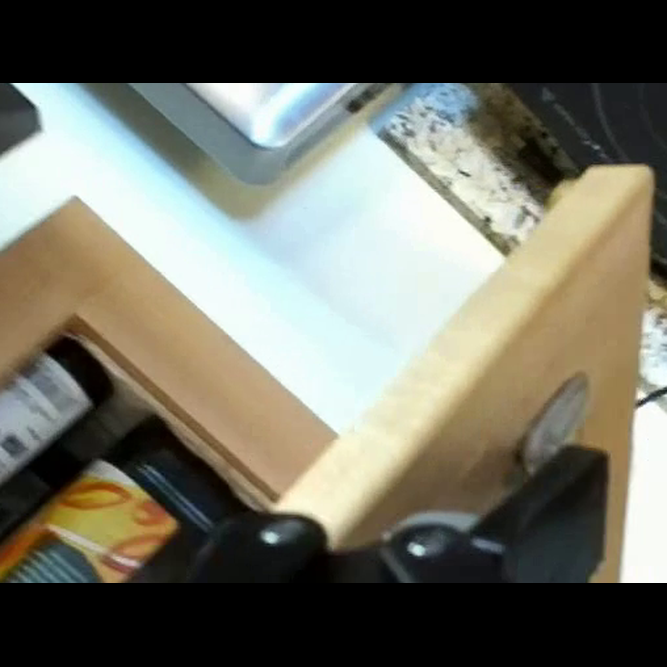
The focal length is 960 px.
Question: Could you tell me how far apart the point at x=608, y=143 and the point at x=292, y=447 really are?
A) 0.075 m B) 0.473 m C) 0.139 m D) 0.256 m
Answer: B

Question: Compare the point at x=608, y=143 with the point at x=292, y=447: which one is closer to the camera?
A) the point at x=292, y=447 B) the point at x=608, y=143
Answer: A

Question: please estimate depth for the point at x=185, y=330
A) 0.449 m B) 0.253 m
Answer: A

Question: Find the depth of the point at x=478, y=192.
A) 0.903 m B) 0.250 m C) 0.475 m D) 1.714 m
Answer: A

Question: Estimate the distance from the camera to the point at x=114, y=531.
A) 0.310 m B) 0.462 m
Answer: B

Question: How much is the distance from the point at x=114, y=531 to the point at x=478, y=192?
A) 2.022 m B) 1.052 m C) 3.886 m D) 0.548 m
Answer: D

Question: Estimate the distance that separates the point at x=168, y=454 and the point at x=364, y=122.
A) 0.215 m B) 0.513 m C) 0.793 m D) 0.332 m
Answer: B

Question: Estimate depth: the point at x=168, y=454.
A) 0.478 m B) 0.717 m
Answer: A

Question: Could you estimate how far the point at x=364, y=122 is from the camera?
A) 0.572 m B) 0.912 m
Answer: B

